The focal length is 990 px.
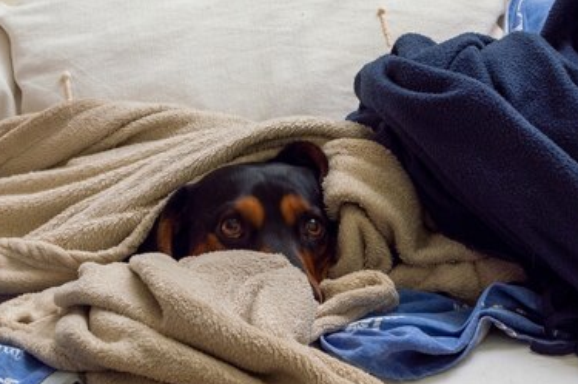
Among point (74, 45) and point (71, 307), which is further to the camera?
point (74, 45)

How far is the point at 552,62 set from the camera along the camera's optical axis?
117cm

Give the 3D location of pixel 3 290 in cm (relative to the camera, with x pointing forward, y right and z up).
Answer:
(117, -34, -12)

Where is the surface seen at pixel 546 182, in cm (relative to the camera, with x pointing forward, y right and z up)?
(104, 27, 1)

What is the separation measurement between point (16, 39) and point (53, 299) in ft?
2.25

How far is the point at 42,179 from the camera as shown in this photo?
1378mm

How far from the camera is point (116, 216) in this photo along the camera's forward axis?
124cm

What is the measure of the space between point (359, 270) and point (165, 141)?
377mm

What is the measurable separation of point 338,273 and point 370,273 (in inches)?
3.8

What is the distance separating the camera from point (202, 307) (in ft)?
2.98

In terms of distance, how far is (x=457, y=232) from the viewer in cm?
117

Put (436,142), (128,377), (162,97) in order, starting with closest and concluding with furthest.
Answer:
(128,377)
(436,142)
(162,97)

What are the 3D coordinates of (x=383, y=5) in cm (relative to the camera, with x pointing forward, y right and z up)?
(161, 15, 30)

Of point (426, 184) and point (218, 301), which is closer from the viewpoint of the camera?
point (218, 301)

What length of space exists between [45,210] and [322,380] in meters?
0.59

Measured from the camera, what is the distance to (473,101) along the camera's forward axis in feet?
3.55

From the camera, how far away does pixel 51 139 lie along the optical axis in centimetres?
144

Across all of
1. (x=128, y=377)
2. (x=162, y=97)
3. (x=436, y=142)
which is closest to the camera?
(x=128, y=377)

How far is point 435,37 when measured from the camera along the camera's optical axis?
1600 mm

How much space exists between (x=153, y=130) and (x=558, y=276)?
2.11ft

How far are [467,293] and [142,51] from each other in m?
0.69

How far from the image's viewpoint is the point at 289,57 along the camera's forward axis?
1.57 m
